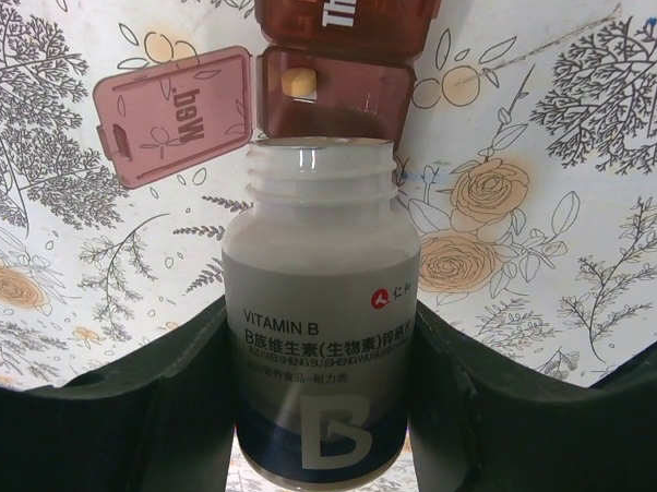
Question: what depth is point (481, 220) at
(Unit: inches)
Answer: 6.4

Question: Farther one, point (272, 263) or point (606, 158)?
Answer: point (606, 158)

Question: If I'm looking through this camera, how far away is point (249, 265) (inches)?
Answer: 3.6

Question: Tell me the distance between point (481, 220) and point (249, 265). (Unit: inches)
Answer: 4.1

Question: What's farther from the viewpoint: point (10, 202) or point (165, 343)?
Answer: point (10, 202)

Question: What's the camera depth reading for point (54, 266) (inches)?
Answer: 8.6

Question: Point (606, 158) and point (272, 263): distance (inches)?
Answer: 4.6

